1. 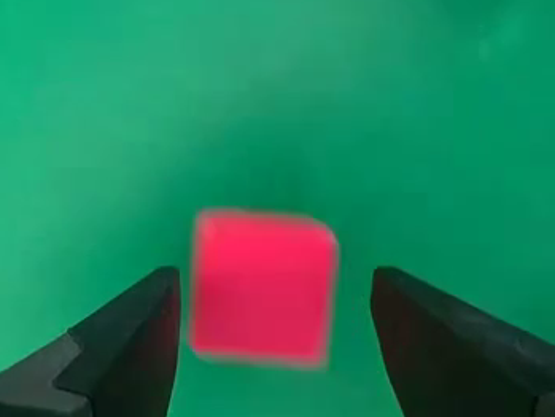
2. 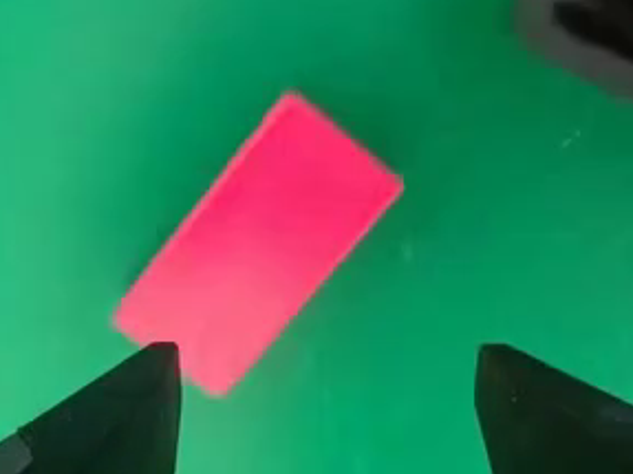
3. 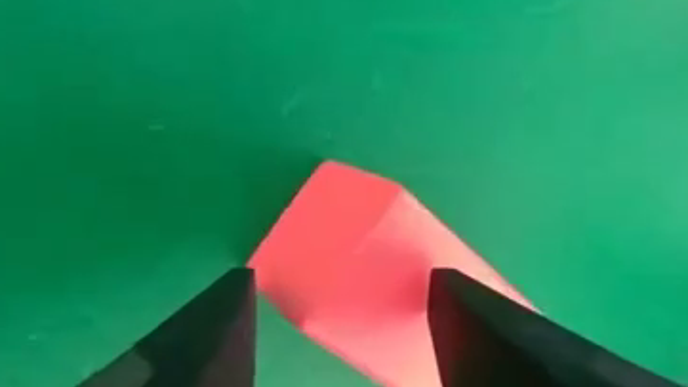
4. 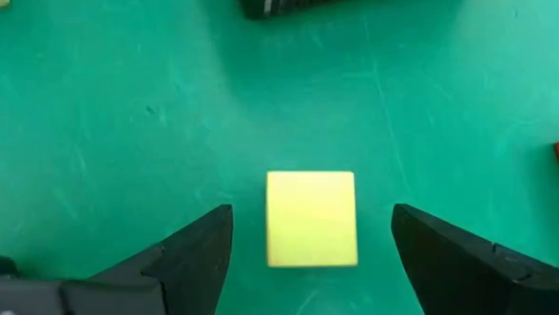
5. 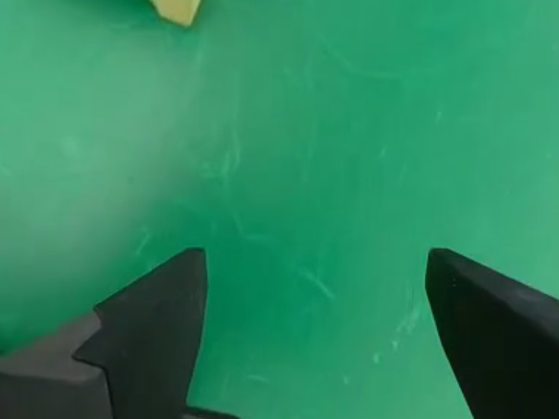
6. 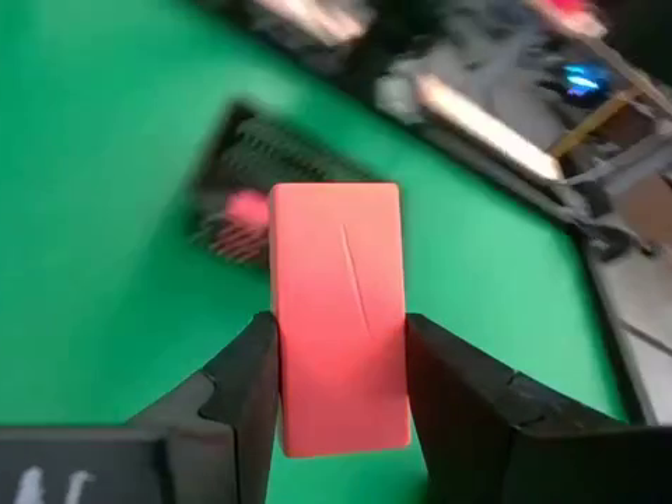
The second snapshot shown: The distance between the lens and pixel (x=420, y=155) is 171 millimeters.
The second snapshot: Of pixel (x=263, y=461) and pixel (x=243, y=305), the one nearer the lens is pixel (x=243, y=305).
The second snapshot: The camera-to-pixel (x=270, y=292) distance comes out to 159 millimeters.
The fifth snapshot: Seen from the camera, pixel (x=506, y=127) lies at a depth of 200 millimeters.
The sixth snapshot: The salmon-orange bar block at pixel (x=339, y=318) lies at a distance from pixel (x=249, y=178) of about 255 millimeters.
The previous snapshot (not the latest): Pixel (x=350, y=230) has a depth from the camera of 179 millimeters.
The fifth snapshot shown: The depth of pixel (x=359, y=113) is 185 millimeters.
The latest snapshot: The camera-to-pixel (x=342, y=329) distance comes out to 95 millimeters.
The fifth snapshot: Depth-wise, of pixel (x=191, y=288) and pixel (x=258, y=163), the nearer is pixel (x=191, y=288).
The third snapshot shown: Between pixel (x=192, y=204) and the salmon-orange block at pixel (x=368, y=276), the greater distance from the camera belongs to pixel (x=192, y=204).
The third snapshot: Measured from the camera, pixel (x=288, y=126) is 135 millimeters away.
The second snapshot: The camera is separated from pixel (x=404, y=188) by 173 millimeters.
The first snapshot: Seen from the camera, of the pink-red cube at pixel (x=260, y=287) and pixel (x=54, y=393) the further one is the pink-red cube at pixel (x=260, y=287).
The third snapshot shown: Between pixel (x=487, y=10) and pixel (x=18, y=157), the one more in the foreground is pixel (x=18, y=157).
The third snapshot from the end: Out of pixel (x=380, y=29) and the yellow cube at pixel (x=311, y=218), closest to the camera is the yellow cube at pixel (x=311, y=218).
